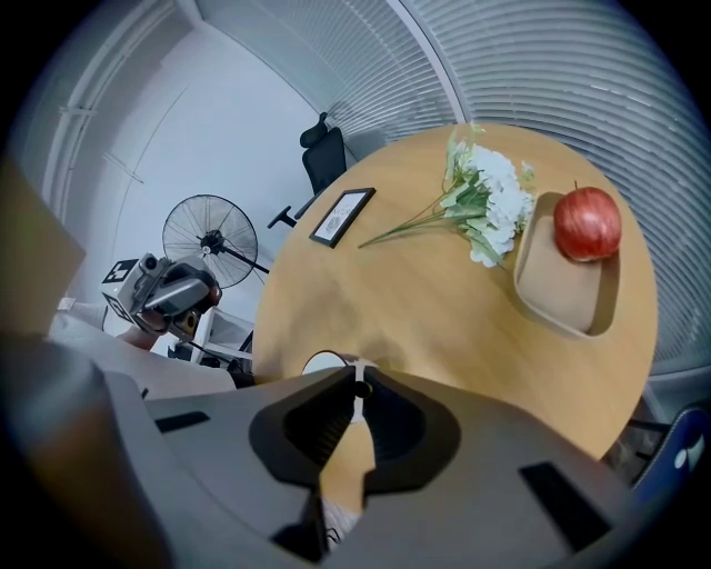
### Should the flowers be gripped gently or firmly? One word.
Gently

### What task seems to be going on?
Someone seems to be using hand-held grippers to handle or arrange items on a round table.

### From the spot at (320, 361), how far is pixel (476, 150)? Give it in cm. Tell me briefly.
About 29.0 cm.

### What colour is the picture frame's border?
Black

